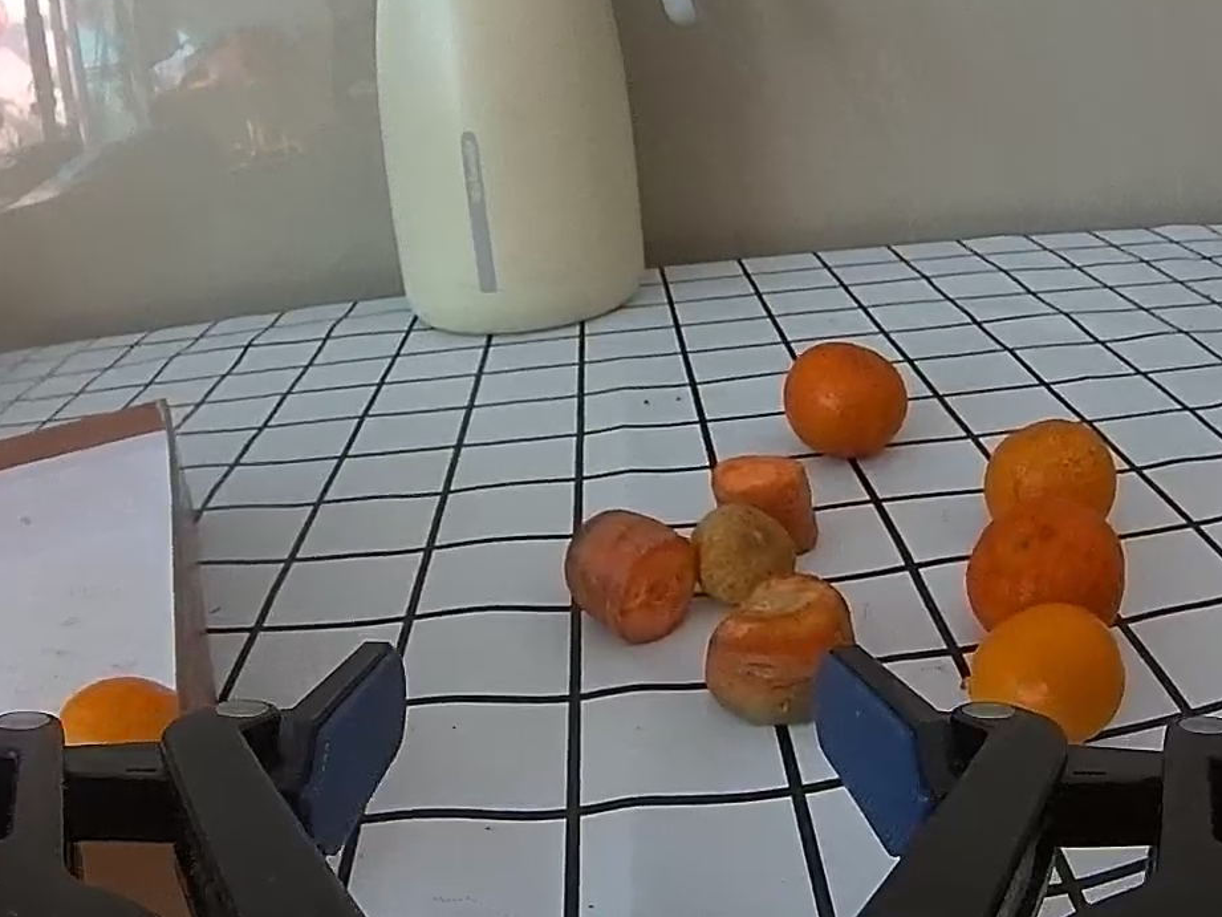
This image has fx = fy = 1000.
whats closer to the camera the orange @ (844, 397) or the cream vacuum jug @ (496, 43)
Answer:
orange
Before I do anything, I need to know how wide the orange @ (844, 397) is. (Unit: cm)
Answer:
4.2
